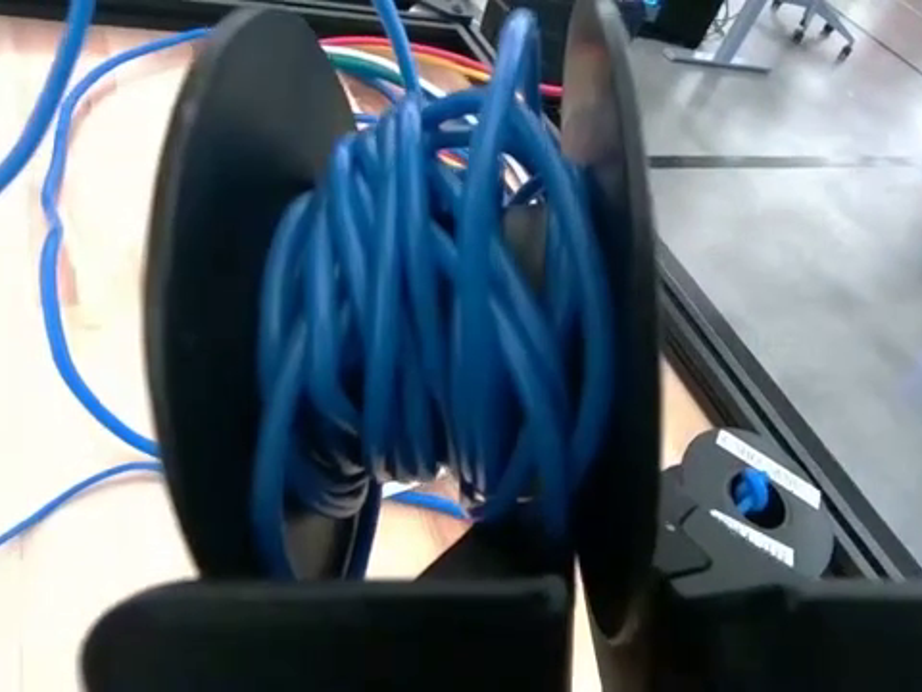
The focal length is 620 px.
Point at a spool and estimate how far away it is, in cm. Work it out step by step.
Position in the image: (727, 452)
Endpoints: (691, 442), (833, 551)
Size in the image = √((833 − 691)² + (551 − 442)²) = 179 px
Physical size ≈ 6.8 cm
Distance = focal length × physical size / size in the image = 620 × 6.8 / 179 = 23.6 cm
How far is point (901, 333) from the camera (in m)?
2.00
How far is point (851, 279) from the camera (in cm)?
210.7
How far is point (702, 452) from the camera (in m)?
0.26
